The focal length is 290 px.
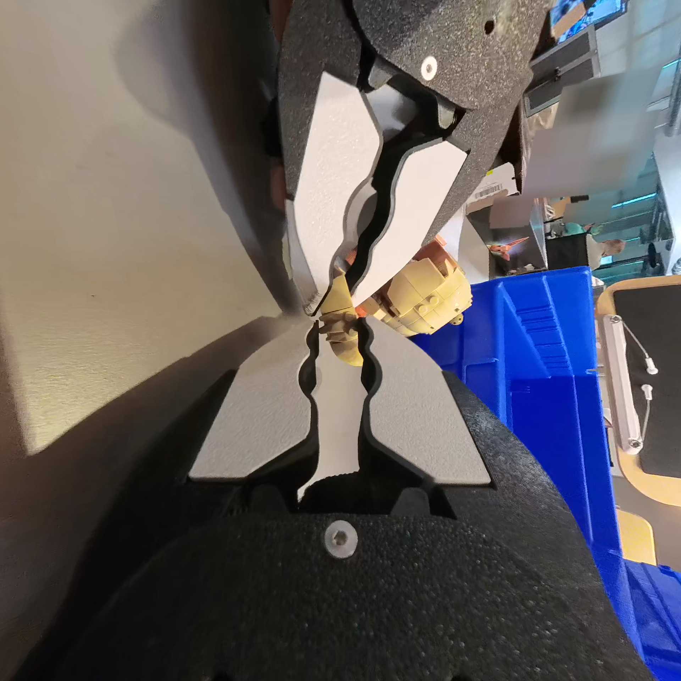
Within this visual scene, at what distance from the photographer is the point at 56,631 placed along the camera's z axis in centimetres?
4.2

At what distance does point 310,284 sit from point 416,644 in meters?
0.120

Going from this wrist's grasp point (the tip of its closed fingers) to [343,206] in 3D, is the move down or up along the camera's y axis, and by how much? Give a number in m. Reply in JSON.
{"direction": "up", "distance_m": 0.046}

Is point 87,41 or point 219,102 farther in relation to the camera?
point 219,102

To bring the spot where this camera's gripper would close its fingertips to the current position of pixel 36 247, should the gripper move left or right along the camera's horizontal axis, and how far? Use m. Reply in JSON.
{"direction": "left", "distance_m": 0.092}

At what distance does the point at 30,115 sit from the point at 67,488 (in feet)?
0.380

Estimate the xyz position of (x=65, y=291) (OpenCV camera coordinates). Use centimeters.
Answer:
(-8.8, -1.6, 9.1)

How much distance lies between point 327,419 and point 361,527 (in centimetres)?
12.4

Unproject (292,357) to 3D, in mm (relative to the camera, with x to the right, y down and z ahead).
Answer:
(-17, 6, 100)

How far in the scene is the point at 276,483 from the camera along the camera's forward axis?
6.8 centimetres

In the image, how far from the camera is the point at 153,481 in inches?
2.42

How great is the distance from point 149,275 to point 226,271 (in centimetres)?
3.2

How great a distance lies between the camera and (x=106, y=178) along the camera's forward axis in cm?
10.2

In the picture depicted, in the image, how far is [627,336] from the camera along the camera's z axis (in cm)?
45.7

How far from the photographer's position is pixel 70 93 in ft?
0.316

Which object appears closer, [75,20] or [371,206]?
[75,20]

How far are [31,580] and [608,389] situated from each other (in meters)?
0.635

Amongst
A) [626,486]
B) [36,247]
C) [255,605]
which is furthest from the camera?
[626,486]

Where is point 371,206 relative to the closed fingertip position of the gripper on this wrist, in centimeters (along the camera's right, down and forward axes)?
(1.8, -6.8, 2.1)

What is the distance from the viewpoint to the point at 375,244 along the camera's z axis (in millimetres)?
130

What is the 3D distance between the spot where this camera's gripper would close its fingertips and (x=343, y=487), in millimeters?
90

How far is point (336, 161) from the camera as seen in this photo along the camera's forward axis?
10.7 centimetres

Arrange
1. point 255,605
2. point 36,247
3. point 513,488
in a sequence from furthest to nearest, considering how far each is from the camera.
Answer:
point 36,247 → point 513,488 → point 255,605

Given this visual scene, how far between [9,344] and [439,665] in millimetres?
123

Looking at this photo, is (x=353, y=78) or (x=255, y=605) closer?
(x=255, y=605)

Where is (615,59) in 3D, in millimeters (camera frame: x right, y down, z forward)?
(4672, -4775, 4853)

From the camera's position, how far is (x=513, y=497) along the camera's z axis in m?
0.061
